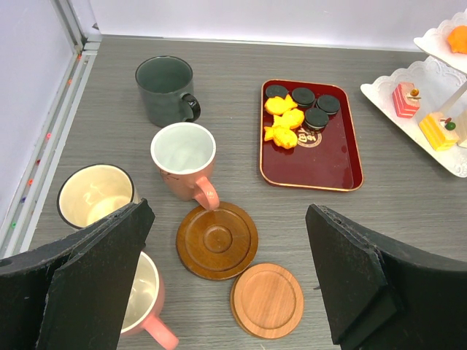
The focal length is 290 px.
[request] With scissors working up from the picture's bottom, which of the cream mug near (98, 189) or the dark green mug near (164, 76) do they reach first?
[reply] the cream mug
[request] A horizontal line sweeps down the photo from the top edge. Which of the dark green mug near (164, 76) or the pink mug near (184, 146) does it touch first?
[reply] the dark green mug
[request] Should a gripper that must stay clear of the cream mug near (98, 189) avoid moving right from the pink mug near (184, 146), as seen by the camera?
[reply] no
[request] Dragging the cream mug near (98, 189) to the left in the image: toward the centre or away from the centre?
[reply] away from the centre
